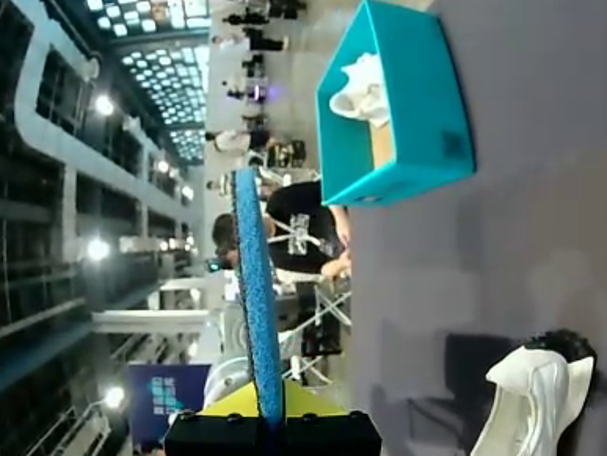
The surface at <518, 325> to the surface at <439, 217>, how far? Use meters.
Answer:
Estimated: 0.244 meters.
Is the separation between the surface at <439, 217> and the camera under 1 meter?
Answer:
yes
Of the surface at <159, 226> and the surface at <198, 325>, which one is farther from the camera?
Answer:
I'd go with the surface at <159, 226>.
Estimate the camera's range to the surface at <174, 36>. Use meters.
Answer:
It's roughly 6.055 meters from the lens.
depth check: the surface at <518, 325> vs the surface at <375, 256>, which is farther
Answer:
The surface at <375, 256> is the more distant one.
